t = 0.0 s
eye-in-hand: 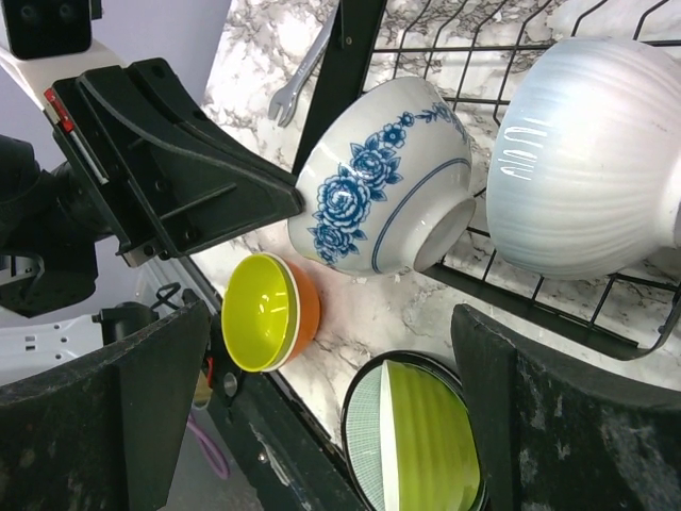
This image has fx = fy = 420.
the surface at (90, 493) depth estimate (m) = 0.08
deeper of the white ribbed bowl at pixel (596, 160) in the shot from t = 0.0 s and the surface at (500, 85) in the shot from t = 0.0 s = surface at (500, 85) in the shot from t = 0.0 s
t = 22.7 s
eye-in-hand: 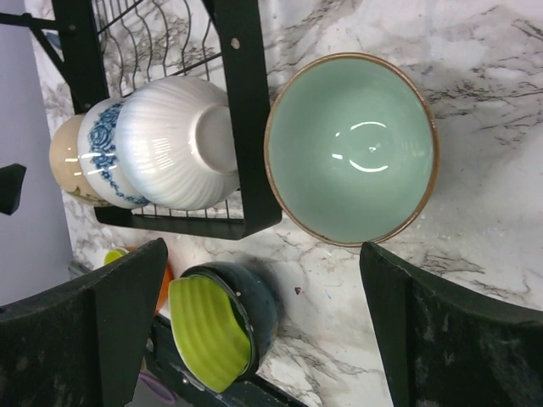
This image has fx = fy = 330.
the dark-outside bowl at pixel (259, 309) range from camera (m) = 0.31
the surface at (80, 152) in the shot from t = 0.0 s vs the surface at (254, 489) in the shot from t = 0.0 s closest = surface at (80, 152) in the shot from t = 0.0 s
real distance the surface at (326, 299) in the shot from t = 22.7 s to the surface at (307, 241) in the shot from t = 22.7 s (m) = 0.06
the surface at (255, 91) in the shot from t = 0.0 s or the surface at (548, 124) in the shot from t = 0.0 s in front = surface at (548, 124) in the shot from t = 0.0 s
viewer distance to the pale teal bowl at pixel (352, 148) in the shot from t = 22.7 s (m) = 0.26
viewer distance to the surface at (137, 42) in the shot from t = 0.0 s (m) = 0.61
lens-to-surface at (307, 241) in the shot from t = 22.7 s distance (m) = 0.32
